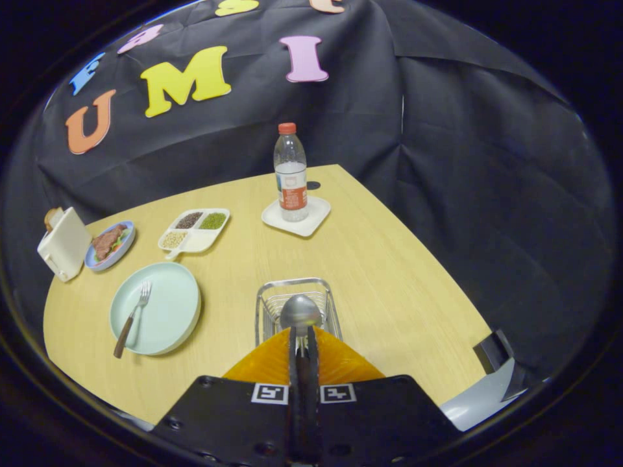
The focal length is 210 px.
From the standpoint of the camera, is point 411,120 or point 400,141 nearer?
point 411,120

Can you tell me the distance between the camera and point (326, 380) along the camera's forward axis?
0.234 feet

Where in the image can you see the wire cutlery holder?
[295, 290]

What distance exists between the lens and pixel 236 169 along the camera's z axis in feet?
2.535

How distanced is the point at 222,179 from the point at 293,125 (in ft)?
1.857

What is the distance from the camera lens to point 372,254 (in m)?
0.357

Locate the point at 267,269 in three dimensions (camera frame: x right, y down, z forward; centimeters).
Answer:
(-7.6, 7.0, 34.8)

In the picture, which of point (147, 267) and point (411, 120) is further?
point (411, 120)

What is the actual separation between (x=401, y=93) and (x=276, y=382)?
3.424 ft

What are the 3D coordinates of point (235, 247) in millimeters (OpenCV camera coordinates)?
(-151, 31, 396)

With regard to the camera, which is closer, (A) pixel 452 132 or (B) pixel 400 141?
(A) pixel 452 132

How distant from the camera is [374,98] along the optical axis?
0.666m

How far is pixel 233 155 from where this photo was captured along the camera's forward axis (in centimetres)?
73.1

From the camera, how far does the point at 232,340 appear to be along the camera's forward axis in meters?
0.236

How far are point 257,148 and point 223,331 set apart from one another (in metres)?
0.745

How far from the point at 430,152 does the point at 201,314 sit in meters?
0.931

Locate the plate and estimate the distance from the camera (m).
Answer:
(173, 324), 0.239 m

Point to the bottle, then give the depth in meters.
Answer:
[291,174], 0.370 meters

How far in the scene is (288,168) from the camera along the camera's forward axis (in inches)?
14.33

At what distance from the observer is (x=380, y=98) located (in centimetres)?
66.2

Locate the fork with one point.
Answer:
(128, 324)
